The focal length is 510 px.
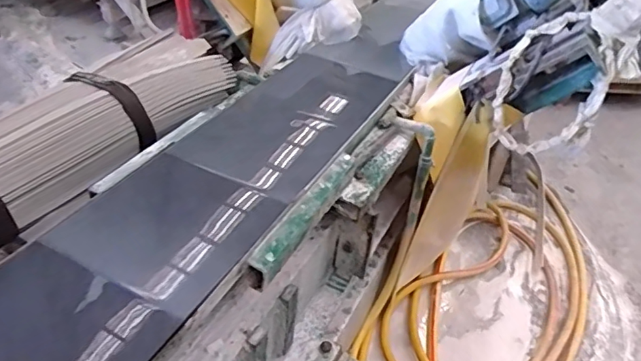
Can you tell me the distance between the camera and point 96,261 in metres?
0.80

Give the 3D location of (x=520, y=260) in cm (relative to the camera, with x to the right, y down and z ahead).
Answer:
(77.9, 31.1, 199.1)

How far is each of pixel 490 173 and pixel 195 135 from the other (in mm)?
1356

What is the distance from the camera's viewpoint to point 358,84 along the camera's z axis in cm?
139.9

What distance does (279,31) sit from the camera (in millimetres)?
1525

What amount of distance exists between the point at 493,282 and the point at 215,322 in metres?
1.27

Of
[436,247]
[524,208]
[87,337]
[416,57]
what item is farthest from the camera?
[524,208]

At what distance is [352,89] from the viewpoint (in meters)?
1.39

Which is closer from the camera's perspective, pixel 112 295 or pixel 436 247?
pixel 112 295

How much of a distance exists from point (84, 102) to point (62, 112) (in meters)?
0.06

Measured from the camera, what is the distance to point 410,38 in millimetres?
1532

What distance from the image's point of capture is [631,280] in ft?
6.35

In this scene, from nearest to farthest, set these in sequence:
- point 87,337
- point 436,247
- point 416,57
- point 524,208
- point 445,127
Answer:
point 87,337
point 445,127
point 416,57
point 436,247
point 524,208

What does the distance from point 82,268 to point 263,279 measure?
0.28m

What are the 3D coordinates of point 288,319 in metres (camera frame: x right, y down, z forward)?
(-0.064, 0.279, 1.030)

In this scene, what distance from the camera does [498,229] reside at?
2.09 m

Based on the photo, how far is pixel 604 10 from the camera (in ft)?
3.66

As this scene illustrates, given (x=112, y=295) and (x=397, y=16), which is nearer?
(x=112, y=295)

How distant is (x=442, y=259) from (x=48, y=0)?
84.33 inches

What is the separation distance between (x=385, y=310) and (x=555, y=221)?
98.3cm

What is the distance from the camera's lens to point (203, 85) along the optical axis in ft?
4.35

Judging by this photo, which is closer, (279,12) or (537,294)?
(279,12)

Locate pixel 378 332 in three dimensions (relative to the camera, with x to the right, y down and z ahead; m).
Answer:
(0.181, 0.475, 1.600)
